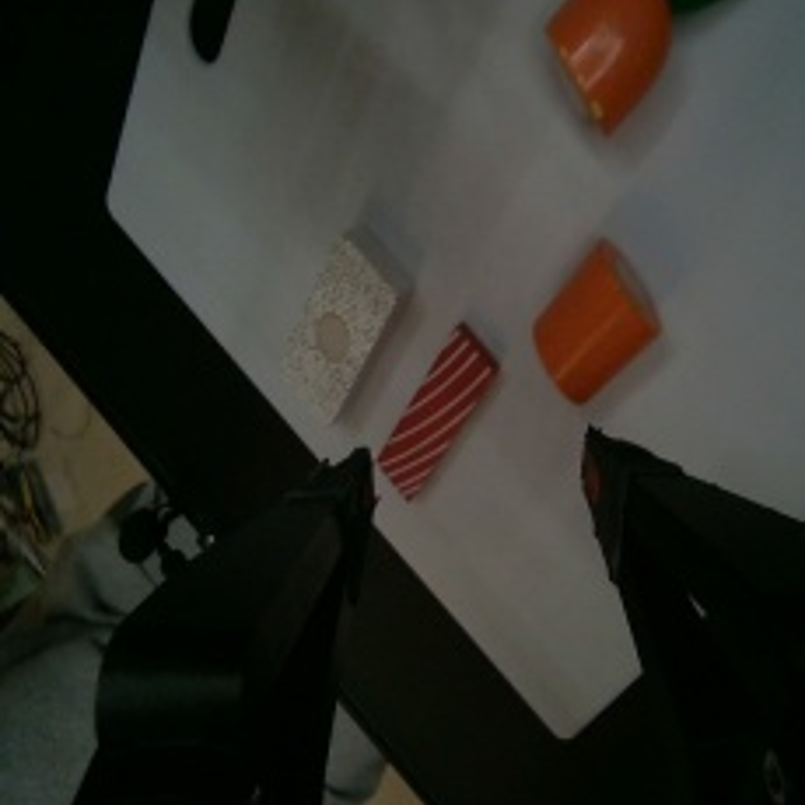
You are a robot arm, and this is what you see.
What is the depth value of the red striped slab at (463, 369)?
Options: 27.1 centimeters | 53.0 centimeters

27.1 centimeters

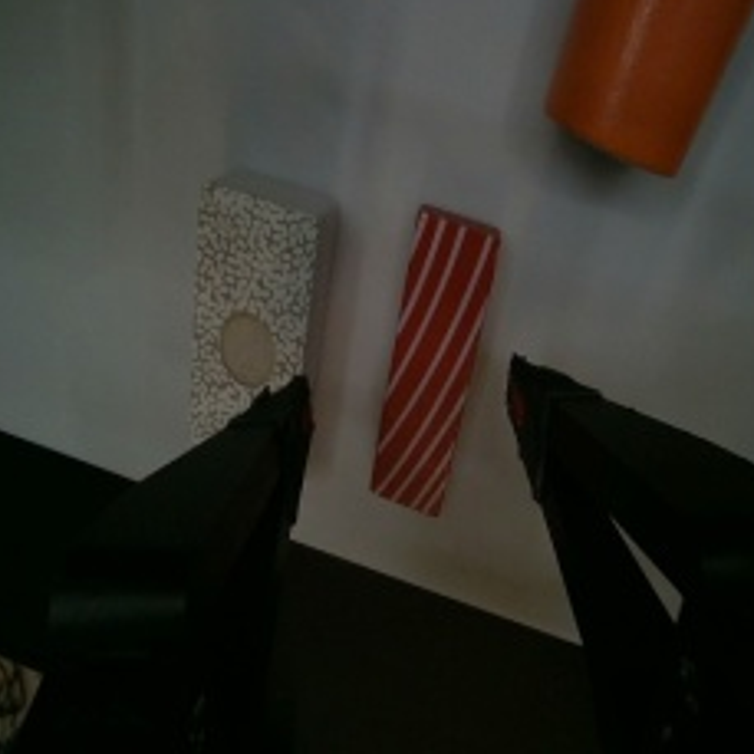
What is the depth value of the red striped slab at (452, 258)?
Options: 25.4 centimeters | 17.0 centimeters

17.0 centimeters

